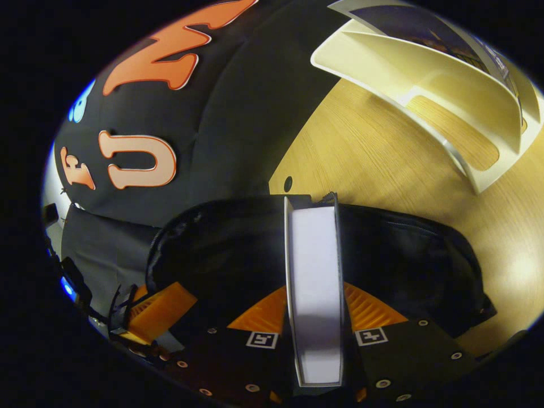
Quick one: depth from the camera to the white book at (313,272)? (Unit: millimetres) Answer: 109 mm
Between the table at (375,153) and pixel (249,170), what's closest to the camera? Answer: the table at (375,153)
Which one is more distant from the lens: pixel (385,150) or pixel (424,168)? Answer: pixel (385,150)
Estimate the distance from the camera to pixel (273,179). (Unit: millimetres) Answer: 723 mm
